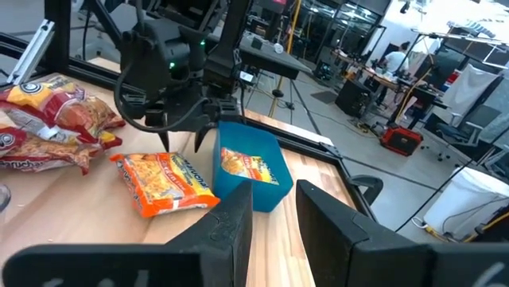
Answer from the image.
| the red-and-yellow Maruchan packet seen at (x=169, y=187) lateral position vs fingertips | 13 centimetres left. |
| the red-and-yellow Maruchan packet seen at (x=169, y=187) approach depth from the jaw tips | 22 centimetres. |
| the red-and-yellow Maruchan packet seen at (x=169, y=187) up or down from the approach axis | Down. |
